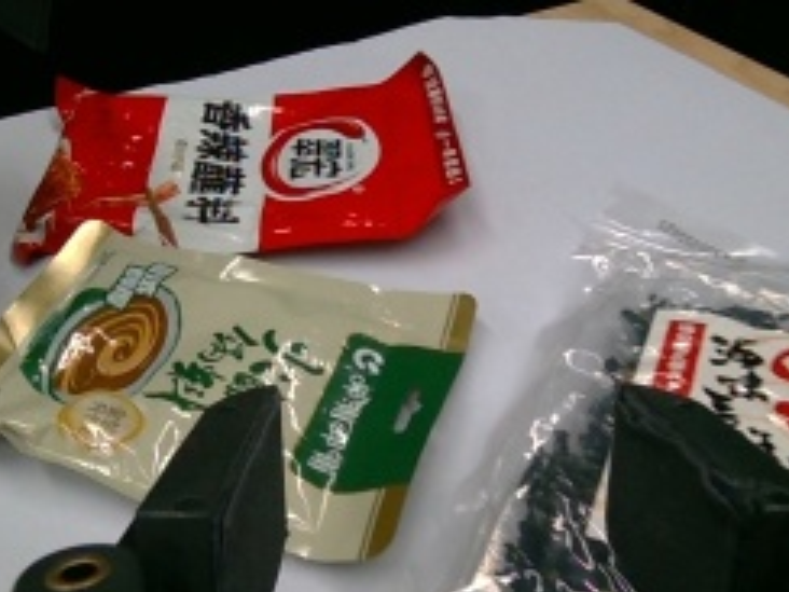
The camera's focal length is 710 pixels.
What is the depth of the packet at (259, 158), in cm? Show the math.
Actual size ~ 20.2 cm
Edge pixels: (43, 176), (456, 143)
Size in the image = sqrt((456 - 43)**2 + (176 - 143)**2) = 414 px
Depth = focal length * actual size / size in the image = 710 * 20.2 / 414 = 34.6 cm
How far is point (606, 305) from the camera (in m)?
0.287
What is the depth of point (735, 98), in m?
0.432
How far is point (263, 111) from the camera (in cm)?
40.3
